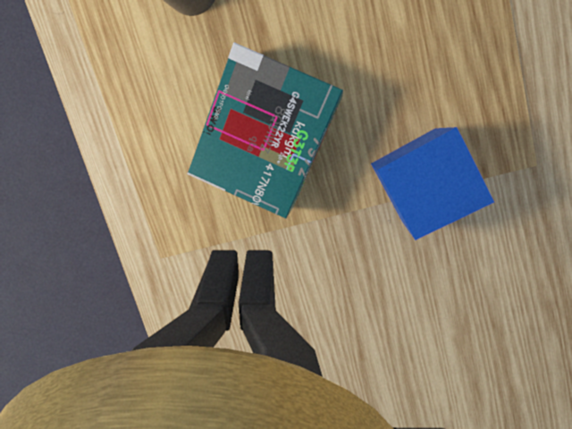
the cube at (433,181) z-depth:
210 mm.
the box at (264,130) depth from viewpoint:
228 mm.
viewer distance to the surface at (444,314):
277 mm.
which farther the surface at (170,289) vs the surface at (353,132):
The surface at (170,289).
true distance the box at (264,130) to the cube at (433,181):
104 mm.
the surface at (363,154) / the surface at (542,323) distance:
180 mm.
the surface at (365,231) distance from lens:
272 mm.
